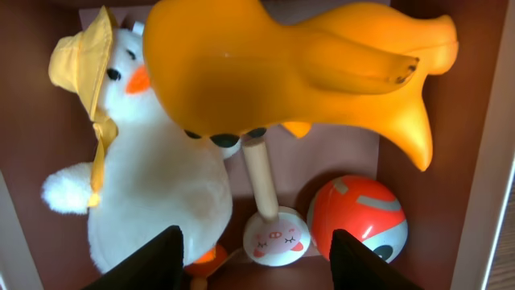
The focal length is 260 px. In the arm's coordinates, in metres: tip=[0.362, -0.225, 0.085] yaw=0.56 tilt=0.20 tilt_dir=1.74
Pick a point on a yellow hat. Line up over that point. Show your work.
Yellow hat: at (84, 62)
Spot straight below the gripper: (247, 162)
Error right in the image ≈ -0.074 m
Error up in the image ≈ 0.062 m
Image right, in the arm's axes = (cos(yaw), sin(yaw)) = (cos(0.56), sin(0.56)) = (0.847, 0.531)
Image up, in the arm's axes = (-sin(yaw), cos(yaw)) = (-0.531, 0.847)
Move = error right × image right + error up × image up = -0.074 × (0.847, 0.531) + 0.062 × (-0.531, 0.847) = (-0.096, 0.013) m
Goal = tip + move = (0.362, -0.225) + (-0.096, 0.013) = (0.266, -0.212) m
Length of the move = √((-0.096)² + 0.013²) = 0.097 m
Lined up before moving (within 0.02 m)? 0.097 ≥ 0.02, so no
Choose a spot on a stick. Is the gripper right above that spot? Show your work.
Stick: at (261, 179)
Spot straight below the gripper: (247, 162)
Error right in the image ≈ 0.010 m
Error up in the image ≈ -0.011 m
Image right, in the arm's axes = (cos(yaw), sin(yaw)) = (cos(0.56), sin(0.56)) = (0.847, 0.531)
Image up, in the arm's axes = (-sin(yaw), cos(yaw)) = (-0.531, 0.847)
Move = error right × image right + error up × image up = 0.010 × (0.847, 0.531) + (-0.011) × (-0.531, 0.847) = (0.014, -0.004) m
Goal = tip + move = (0.362, -0.225) + (0.014, -0.004) = (0.376, -0.229) m
Length of the move = √(0.014² + (-0.004)²) = 0.015 m
Lined up (within 0.02 m)? 0.015 < 0.02, so yes
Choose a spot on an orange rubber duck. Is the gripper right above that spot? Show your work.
Orange rubber duck: at (265, 65)
Spot straight below the gripper: (247, 162)
Error right in the image ≈ 0.005 m
Error up in the image ≈ 0.061 m
Image right, in the arm's axes = (cos(yaw), sin(yaw)) = (cos(0.56), sin(0.56)) = (0.847, 0.531)
Image up, in the arm's axes = (-sin(yaw), cos(yaw)) = (-0.531, 0.847)
Move = error right × image right + error up × image up = 0.005 × (0.847, 0.531) + 0.061 × (-0.531, 0.847) = (-0.028, 0.054) m
Goal = tip + move = (0.362, -0.225) + (-0.028, 0.054) = (0.334, -0.171) m
Length of the move = √((-0.028)² + 0.054²) = 0.061 m
Lined up (within 0.02 m)? 0.061 ≥ 0.02, so no
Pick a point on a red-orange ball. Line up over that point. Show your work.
Red-orange ball: at (359, 213)
Spot straight below the gripper: (247, 162)
Error right in the image ≈ 0.061 m
Error up in the image ≈ -0.017 m
Image right, in the arm's axes = (cos(yaw), sin(yaw)) = (cos(0.56), sin(0.56)) = (0.847, 0.531)
Image up, in the arm's axes = (-sin(yaw), cos(yaw)) = (-0.531, 0.847)
Move = error right × image right + error up × image up = 0.061 × (0.847, 0.531) + (-0.017) × (-0.531, 0.847) = (0.061, 0.018) m
Goal = tip + move = (0.362, -0.225) + (0.061, 0.018) = (0.423, -0.207) m
Length of the move = √(0.061² + 0.018²) = 0.064 m
Lined up before moving (within 0.02 m)? 0.064 ≥ 0.02, so no
